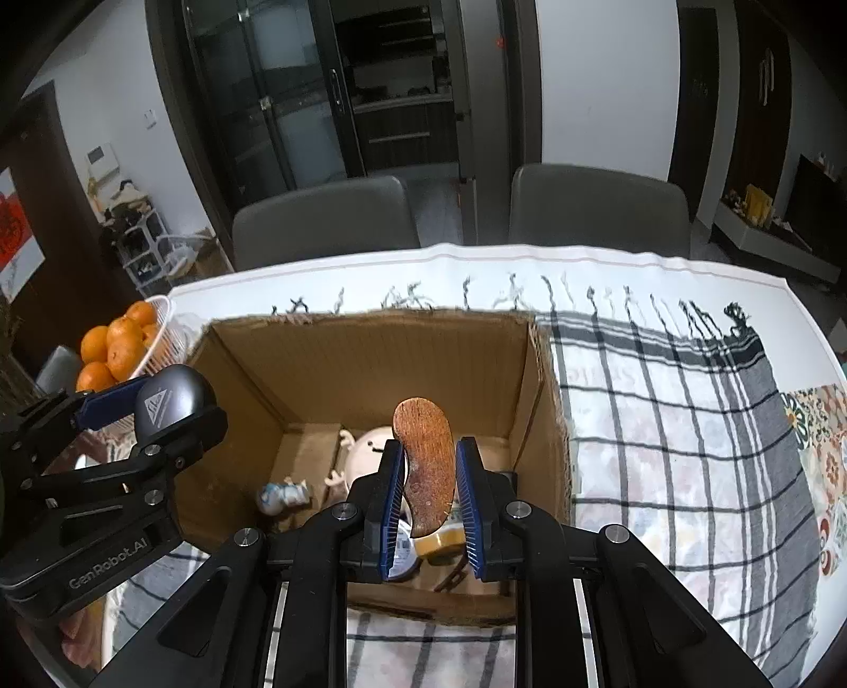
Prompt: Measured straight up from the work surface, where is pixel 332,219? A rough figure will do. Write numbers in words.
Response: Six centimetres.

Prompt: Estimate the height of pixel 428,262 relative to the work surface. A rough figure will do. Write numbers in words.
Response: Zero centimetres.

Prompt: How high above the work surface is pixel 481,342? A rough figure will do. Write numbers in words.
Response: Twelve centimetres.

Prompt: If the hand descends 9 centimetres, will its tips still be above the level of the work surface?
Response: Yep.

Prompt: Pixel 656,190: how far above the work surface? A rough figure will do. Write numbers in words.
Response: Nine centimetres.

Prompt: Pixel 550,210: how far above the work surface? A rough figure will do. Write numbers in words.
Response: Four centimetres.

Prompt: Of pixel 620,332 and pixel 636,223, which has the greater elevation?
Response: Pixel 636,223.

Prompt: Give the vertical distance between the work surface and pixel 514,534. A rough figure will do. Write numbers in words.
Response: Seventeen centimetres.

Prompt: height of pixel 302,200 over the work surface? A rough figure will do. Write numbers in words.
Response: Ten centimetres.

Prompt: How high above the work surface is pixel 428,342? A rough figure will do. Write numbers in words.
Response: Twelve centimetres.

